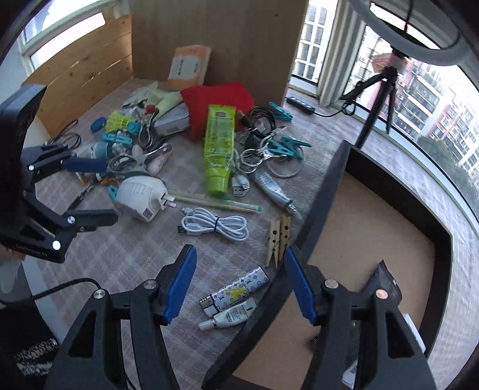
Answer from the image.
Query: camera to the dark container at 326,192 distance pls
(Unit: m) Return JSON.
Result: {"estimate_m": 0.191}
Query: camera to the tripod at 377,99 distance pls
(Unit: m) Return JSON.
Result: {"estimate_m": 0.222}
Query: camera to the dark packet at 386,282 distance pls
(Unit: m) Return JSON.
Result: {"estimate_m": 0.178}
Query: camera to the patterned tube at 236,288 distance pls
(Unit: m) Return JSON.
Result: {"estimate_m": 0.188}
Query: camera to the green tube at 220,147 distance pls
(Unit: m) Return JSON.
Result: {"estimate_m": 0.255}
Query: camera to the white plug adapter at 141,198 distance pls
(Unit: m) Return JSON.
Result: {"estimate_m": 0.195}
